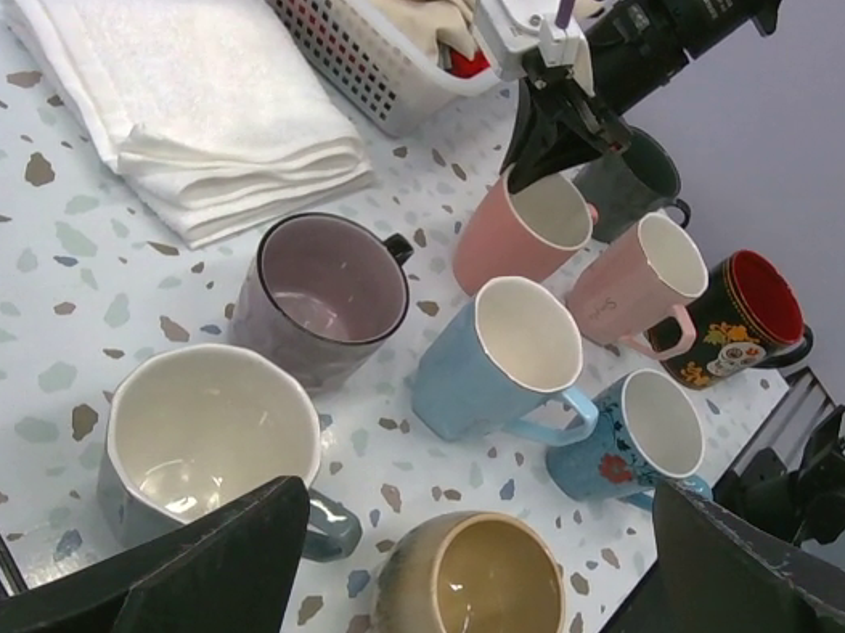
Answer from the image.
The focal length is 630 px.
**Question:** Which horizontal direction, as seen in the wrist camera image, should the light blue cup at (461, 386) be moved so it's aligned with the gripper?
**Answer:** Right

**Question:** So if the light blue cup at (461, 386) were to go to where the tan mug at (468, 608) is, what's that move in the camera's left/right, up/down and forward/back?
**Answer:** Right: 0.2 inches, down: 5.5 inches and back: 0.1 inches

